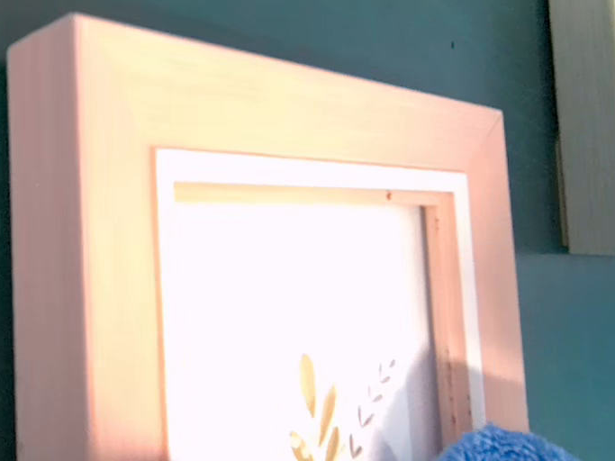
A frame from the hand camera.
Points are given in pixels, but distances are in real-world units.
The segment joining the spot at pixel (205, 152) and the spot at pixel (80, 180) has a length of 0.024 m.
The segment joining the spot at pixel (589, 138) and the spot at pixel (280, 69) has a length of 0.197 m.
The segment joining the spot at pixel (501, 421) and the spot at pixel (230, 95) has a length of 0.123 m.
Relative to the camera, the spot at pixel (501, 421) sits at a depth of 0.187 m.
Comparing the spot at pixel (230, 95) and the spot at pixel (589, 138), the smaller distance from the camera belongs to the spot at pixel (230, 95).
The spot at pixel (280, 69) sits 0.110 m from the camera.
